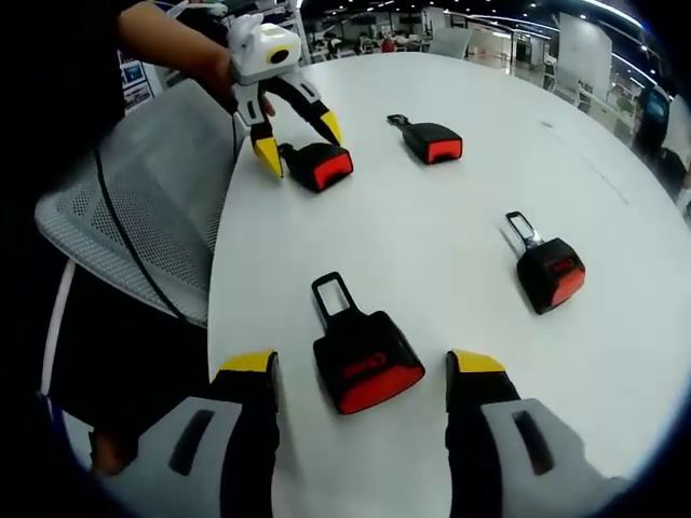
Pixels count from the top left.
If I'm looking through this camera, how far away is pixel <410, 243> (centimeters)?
about 17.8 cm
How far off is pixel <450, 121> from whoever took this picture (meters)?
about 0.314 m
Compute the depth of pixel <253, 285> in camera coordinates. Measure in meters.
about 0.177 m
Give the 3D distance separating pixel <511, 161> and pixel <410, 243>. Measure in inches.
about 8.1 in
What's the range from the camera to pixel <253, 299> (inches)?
about 6.6 in
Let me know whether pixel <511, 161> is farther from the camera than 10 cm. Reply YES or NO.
YES
